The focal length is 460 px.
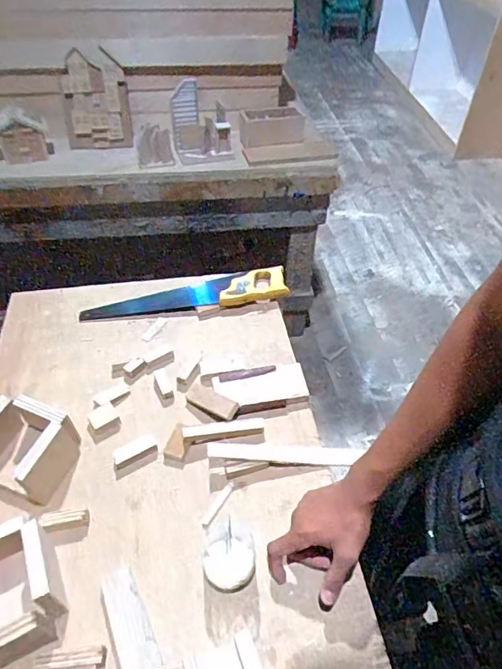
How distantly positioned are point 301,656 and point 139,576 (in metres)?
0.206

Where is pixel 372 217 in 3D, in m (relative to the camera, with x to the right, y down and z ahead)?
(0.644, -0.623, 2.453)

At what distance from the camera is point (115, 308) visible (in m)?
0.889

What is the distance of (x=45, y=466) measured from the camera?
629mm

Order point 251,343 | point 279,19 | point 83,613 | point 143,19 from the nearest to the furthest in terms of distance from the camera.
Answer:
point 83,613
point 251,343
point 143,19
point 279,19

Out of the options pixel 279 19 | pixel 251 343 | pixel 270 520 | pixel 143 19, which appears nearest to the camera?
pixel 270 520

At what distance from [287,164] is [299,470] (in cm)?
97.5

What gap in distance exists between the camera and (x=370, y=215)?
2.473 metres

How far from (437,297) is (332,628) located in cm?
174.2

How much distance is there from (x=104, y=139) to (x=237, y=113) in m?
0.394

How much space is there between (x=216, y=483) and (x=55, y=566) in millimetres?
225

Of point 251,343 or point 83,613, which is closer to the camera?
point 83,613

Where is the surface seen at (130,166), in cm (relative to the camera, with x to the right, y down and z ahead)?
(-33.7, -47.2, 129.4)

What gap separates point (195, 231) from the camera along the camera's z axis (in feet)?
4.748

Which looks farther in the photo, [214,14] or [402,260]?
[402,260]

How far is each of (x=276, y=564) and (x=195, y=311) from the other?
480 millimetres

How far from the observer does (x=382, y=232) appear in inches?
92.49

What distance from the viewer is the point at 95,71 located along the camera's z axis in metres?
1.232

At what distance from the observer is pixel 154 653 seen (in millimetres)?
500

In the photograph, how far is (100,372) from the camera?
2.518 feet

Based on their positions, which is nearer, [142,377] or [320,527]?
[320,527]

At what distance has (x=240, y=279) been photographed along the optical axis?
923mm

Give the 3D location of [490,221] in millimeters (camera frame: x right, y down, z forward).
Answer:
(1231, -581, 2372)
